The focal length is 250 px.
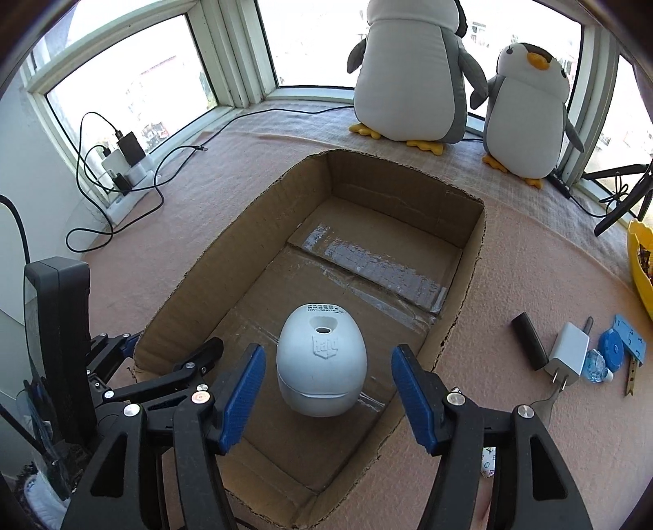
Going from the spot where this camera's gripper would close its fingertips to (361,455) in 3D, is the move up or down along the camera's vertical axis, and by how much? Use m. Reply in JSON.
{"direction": "down", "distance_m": 0.069}

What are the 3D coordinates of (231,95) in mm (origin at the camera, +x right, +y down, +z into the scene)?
(-243, -476, 469)

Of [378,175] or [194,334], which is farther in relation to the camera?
[378,175]

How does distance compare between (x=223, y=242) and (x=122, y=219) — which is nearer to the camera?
(x=223, y=242)

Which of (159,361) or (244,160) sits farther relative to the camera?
(244,160)

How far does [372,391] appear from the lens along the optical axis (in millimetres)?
169

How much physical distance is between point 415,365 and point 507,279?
17.8cm

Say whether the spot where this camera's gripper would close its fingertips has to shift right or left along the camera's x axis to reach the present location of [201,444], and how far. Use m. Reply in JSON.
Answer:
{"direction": "left", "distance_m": 0.036}

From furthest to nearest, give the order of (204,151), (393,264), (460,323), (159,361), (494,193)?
(204,151)
(494,193)
(393,264)
(460,323)
(159,361)

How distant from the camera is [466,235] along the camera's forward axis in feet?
0.655

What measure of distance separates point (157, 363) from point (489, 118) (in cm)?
47.7

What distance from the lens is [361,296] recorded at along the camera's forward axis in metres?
0.208

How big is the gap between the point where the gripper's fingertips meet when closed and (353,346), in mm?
13

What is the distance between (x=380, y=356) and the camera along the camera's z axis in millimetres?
181

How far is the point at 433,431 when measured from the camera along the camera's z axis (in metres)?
0.064

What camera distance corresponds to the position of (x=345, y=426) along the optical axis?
0.160 metres

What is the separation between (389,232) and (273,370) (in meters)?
0.163

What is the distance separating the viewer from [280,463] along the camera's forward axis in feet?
0.491

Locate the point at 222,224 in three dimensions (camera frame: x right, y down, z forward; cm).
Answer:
(-12.8, -7.2, 28.2)

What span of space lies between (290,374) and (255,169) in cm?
30.9

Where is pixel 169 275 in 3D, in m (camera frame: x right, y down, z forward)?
(-0.186, -0.009, 0.255)

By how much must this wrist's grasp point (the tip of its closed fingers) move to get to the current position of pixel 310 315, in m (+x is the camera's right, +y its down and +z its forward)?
(-0.011, -0.018, 0.022)

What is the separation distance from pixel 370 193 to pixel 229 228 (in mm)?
141

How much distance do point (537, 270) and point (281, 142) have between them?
0.405m

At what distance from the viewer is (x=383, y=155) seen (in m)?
0.314

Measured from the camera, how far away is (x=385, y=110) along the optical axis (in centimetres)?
29.3

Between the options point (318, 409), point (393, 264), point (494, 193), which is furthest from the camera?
point (494, 193)
